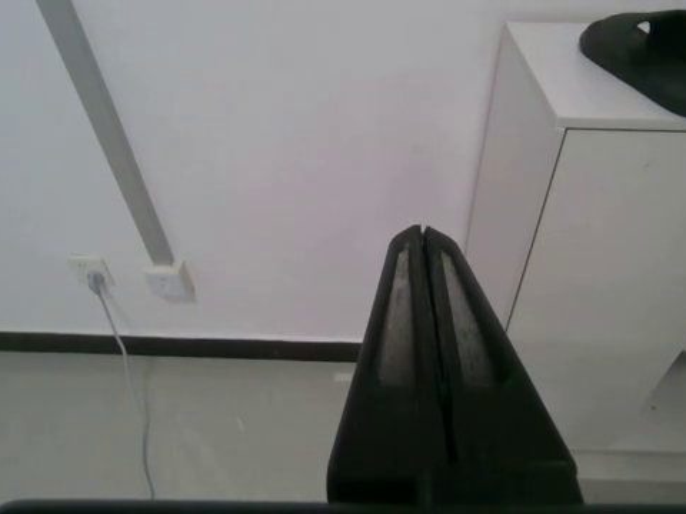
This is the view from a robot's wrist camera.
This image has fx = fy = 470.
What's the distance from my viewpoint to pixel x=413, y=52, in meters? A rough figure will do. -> 0.59 meters.
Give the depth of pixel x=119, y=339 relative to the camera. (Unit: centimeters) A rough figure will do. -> 99 centimeters.
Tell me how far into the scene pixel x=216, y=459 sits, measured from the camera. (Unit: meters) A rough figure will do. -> 0.90 meters.
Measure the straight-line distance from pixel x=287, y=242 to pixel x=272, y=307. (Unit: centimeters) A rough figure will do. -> 18 centimeters.
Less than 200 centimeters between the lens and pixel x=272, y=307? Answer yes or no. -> Yes.
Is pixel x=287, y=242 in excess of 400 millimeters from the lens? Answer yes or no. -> Yes.
